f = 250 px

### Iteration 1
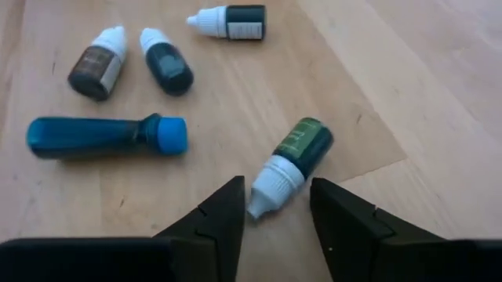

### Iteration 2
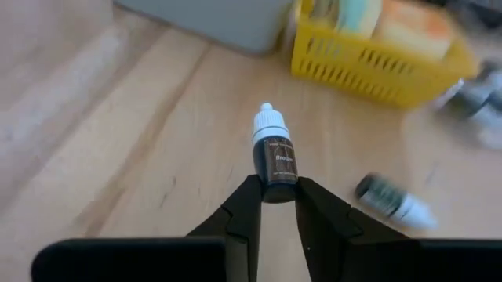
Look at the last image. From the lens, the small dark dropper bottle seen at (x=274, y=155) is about 102 millimetres away.
